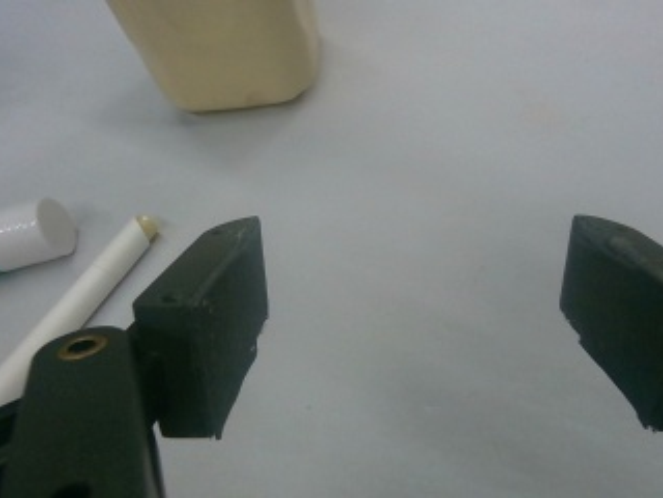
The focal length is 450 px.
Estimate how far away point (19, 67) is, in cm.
28.4
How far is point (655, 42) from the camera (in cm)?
24.7
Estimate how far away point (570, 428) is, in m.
0.14
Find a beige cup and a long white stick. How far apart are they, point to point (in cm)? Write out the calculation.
Beige cup: at (228, 50), depth ≈ 20.6 cm
Long white stick: at (67, 316), depth ≈ 17.0 cm
Difference in the image plane ≈ 12.7 cm
Depth difference = 20.6 − 17.0 = 3.6 cm
Distance = √(difference in the image plane² + depth difference²) = √(12.7² + 3.6²) = 13.2 cm
